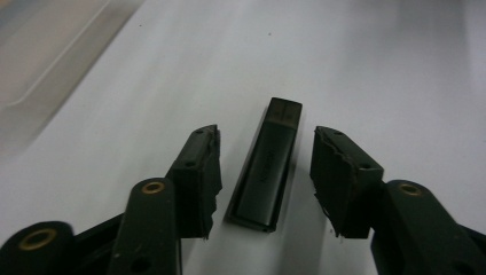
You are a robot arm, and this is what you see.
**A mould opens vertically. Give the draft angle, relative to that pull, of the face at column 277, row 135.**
87°.

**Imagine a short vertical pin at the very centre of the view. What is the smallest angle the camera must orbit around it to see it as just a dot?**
30°.

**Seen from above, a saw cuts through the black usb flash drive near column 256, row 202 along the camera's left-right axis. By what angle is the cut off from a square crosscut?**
19°.

